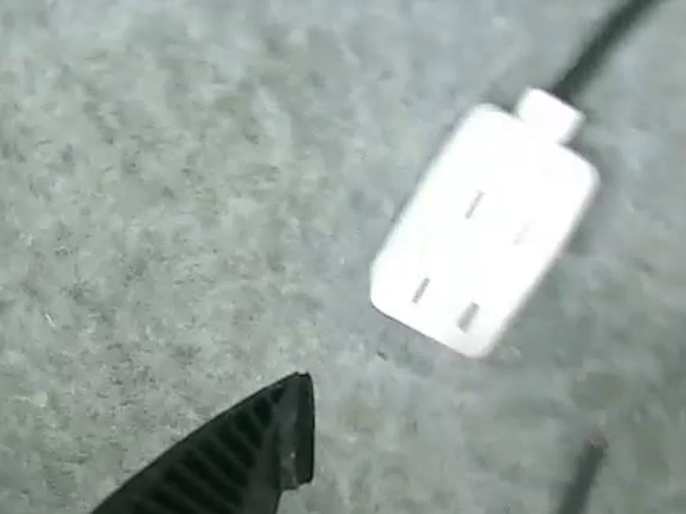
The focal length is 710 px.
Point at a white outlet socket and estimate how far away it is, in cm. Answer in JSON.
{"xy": [481, 230], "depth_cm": 15.0}
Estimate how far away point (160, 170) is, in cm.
17.3
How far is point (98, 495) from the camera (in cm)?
22.6
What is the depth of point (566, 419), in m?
0.196
